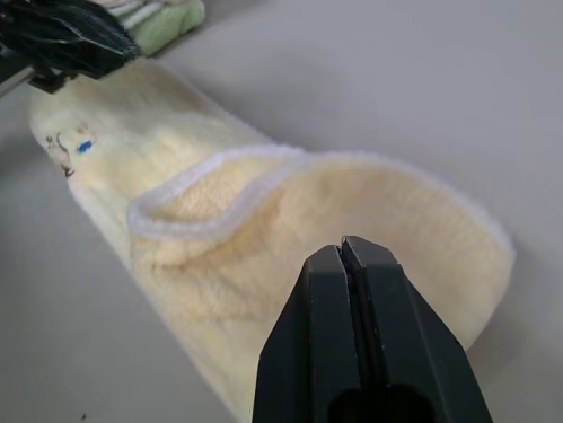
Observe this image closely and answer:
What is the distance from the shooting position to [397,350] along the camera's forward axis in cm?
6.0

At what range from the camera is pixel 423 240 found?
5.99 inches

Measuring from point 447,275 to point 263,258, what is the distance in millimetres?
67

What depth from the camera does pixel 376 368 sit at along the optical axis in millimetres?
60

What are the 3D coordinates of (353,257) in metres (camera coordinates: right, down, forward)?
(0.013, 0.008, 0.080)

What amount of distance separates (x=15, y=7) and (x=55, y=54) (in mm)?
33

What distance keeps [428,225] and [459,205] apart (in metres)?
0.014

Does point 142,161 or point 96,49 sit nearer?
point 96,49

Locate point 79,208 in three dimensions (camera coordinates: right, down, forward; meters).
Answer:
(-0.130, -0.002, 0.292)

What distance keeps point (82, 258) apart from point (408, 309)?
22.9 cm

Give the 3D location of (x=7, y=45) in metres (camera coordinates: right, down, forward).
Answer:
(-0.126, -0.076, 0.211)

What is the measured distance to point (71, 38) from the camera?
0.195 meters

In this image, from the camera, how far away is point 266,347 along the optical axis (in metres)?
0.065

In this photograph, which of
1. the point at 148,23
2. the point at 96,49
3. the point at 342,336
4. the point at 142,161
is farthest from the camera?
the point at 148,23

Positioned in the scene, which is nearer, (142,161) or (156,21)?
(142,161)

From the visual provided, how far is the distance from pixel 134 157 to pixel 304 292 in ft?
0.706

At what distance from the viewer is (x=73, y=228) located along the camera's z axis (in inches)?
10.93

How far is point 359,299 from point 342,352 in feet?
0.041

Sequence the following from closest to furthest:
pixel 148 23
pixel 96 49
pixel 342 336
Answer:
pixel 342 336 → pixel 96 49 → pixel 148 23

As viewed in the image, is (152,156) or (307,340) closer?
(307,340)

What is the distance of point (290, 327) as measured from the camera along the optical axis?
0.068 meters

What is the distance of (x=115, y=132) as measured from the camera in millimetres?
282

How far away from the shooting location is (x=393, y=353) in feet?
0.196
